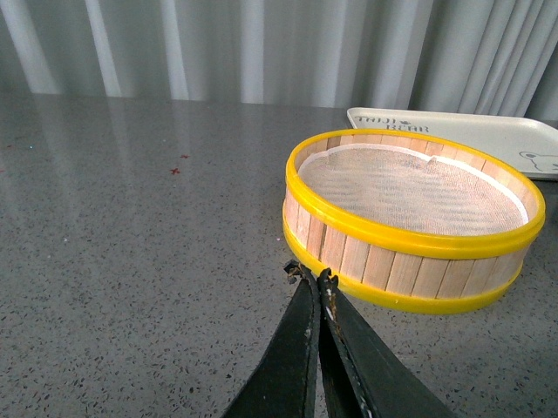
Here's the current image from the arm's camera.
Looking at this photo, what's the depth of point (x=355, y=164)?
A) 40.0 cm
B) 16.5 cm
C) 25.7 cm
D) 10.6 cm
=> A)
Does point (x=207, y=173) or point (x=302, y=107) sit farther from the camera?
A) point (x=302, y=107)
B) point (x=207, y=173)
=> A)
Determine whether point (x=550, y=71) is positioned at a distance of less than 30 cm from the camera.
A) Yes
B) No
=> B)
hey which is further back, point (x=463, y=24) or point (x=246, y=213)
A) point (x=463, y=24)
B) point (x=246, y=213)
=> A)
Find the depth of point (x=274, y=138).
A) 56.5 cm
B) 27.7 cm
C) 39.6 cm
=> A)
